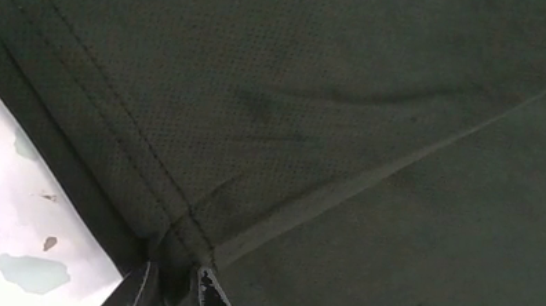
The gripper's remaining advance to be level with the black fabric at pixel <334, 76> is 45 millimeters.
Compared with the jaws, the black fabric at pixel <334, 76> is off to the right.
